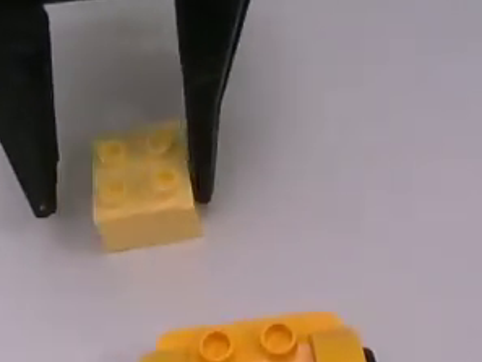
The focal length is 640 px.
> To pick up the pale yellow block at (145, 205), how wide is it across?
a) 5.2cm
b) 1.8cm
c) 3.0cm
c)
> Need depth of the pale yellow block at (145, 205) from the camera.
a) 19.9cm
b) 10.1cm
c) 5.1cm
d) 39.4cm
a)
